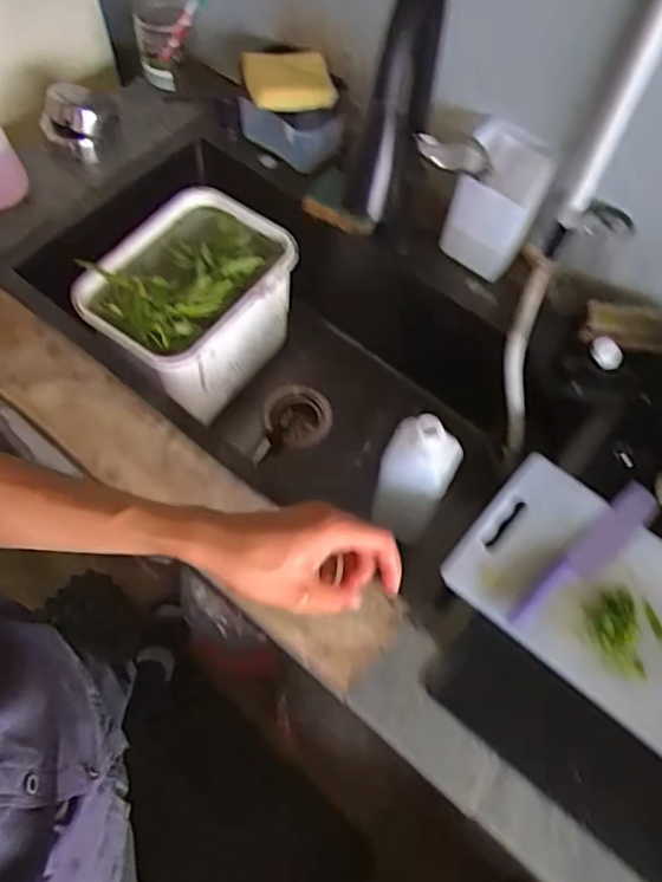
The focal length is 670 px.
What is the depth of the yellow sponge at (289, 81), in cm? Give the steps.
Endpoints: (243, 82), (332, 81)
Physical size ≈ 11.9 cm
Apparent size = √((332 - 243)² + (82 - 81)²) = 89 px
Depth = focal length × physical size / apparent size = 670 × 11.9 / 89 = 89.6 cm
